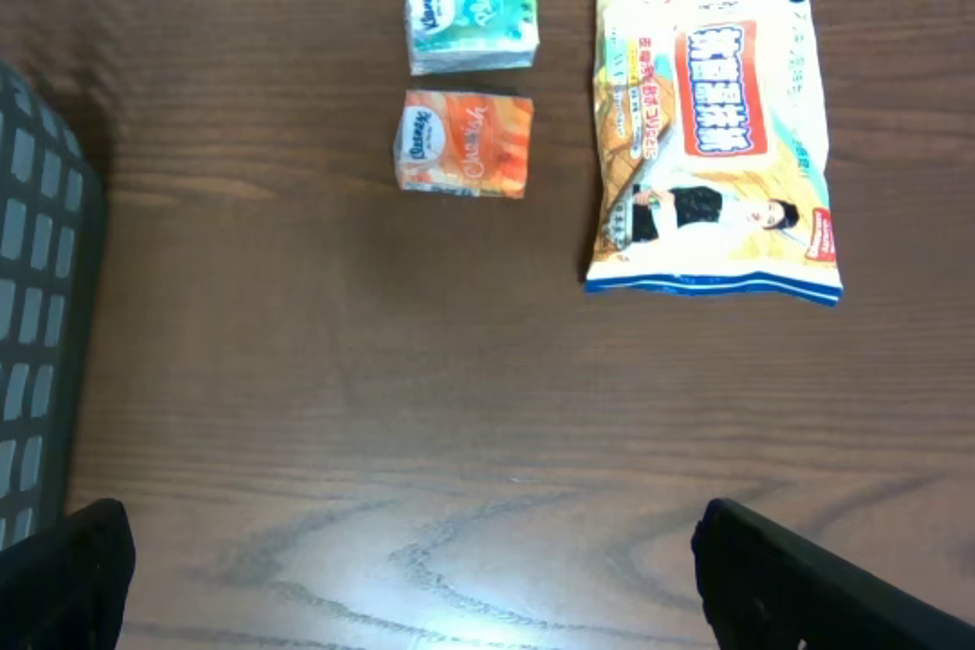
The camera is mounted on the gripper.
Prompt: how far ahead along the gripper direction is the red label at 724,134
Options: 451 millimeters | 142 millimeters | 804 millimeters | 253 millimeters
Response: 253 millimeters

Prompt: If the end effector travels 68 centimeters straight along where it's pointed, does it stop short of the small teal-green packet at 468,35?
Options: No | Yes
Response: No

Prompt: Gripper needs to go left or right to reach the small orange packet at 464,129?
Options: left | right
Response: right

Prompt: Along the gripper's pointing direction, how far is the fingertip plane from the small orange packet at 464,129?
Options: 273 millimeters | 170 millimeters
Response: 273 millimeters

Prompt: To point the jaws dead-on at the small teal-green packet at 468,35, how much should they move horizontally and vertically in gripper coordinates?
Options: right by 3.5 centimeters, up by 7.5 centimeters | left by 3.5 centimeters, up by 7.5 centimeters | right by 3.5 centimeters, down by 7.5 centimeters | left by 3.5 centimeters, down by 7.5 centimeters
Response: right by 3.5 centimeters, up by 7.5 centimeters

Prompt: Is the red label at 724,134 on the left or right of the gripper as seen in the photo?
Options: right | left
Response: right

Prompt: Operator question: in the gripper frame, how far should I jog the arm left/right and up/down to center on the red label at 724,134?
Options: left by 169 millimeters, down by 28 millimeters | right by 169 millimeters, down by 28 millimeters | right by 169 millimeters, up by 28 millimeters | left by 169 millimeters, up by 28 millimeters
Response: right by 169 millimeters, up by 28 millimeters

